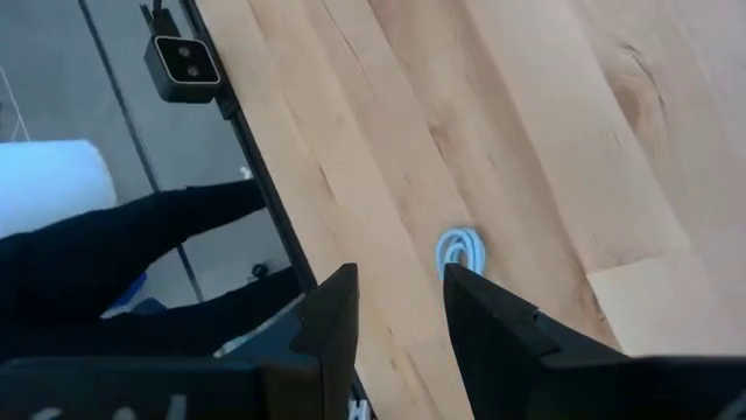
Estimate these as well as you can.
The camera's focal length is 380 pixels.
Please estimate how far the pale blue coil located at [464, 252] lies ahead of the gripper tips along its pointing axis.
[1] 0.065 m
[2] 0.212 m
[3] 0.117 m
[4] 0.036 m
[3]
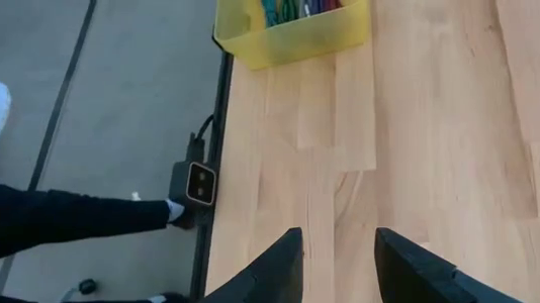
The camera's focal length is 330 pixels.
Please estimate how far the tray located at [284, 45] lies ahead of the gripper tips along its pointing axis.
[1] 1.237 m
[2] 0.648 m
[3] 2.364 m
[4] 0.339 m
[4]
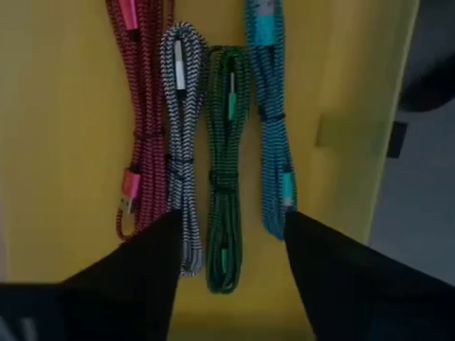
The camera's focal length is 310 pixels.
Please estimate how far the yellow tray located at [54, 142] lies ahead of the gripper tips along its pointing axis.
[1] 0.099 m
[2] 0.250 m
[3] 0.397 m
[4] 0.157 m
[1]
